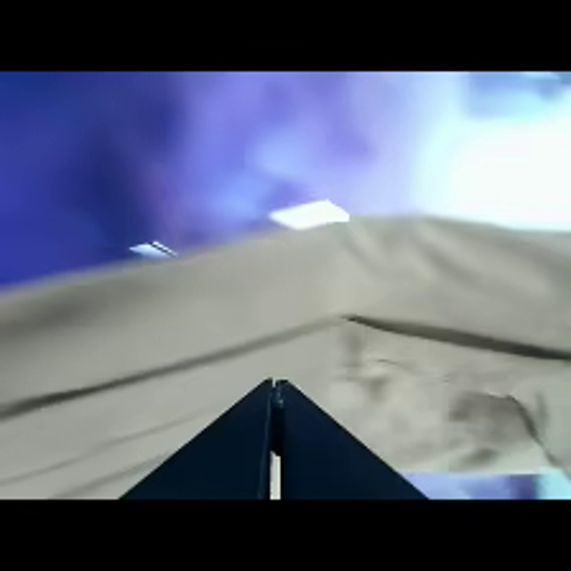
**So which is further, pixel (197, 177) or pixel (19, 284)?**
pixel (197, 177)

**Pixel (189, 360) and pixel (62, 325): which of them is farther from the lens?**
pixel (189, 360)

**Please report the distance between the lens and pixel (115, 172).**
roughly 27.1 centimeters

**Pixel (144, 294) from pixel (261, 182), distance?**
roughly 8.8 centimeters

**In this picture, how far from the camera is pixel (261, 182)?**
roughly 32.4 centimeters

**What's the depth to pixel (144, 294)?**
roughly 29.0 centimeters

